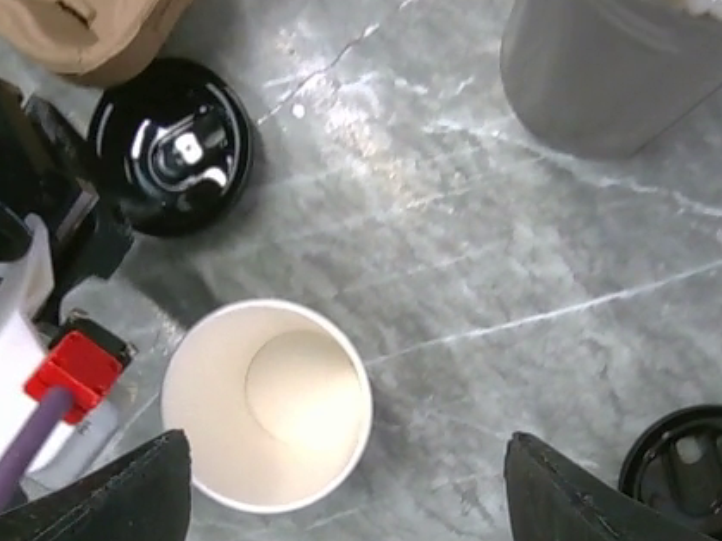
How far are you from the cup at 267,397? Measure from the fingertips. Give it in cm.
22.8 centimeters
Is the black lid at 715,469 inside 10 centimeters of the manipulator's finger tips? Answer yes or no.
no
